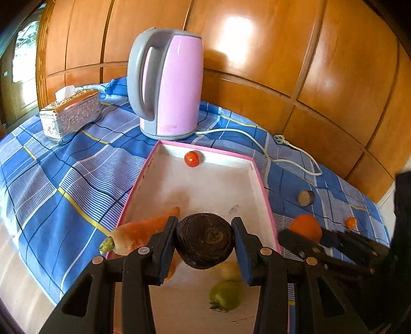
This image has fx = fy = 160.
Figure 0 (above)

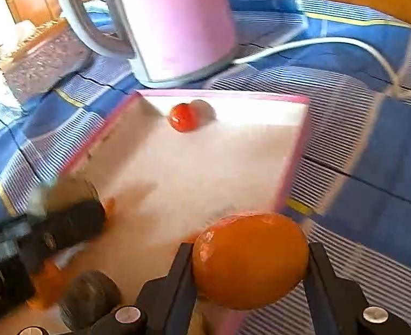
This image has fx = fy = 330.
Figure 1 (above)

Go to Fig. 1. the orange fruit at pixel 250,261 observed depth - 9.6 cm
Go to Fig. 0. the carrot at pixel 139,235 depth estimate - 13.5 cm
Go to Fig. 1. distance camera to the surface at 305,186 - 23.7 cm
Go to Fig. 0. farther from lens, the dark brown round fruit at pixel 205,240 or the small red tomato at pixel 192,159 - the small red tomato
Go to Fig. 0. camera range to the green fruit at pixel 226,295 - 11.8 cm
